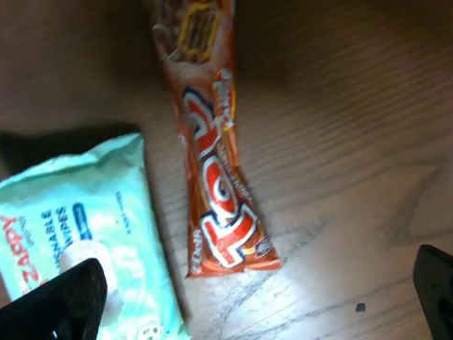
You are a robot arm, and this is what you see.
If the pale green wipes pack seen at column 84, row 236 were turned to face the orange candy bar seen at column 221, row 189, would it be facing to the right or left in the photo?
=> Right.
Which way should I push the orange candy bar seen at column 221, row 189 to get it closer to the pale green wipes pack seen at column 84, row 236: right or left, from the camera's view?
=> Left.
